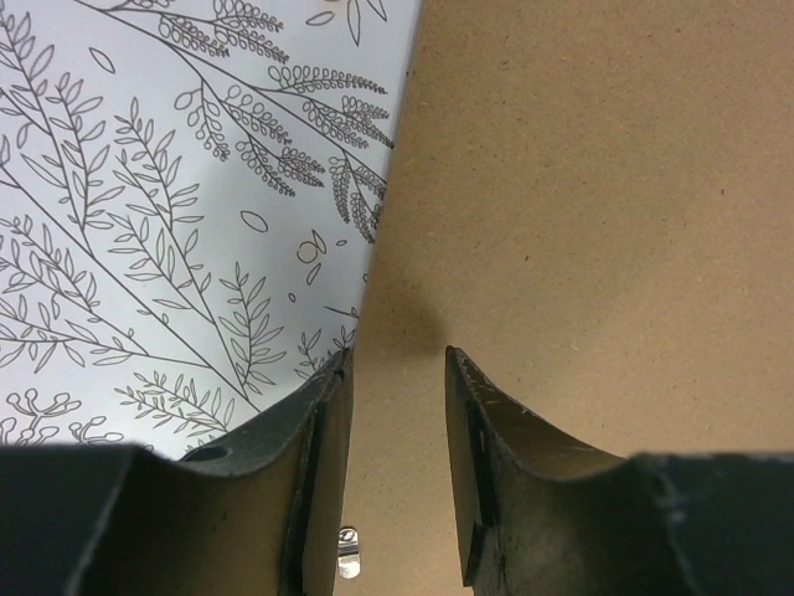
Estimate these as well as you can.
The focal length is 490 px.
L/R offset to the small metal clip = Left by 0.7 inches.
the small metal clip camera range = 7.2 inches.
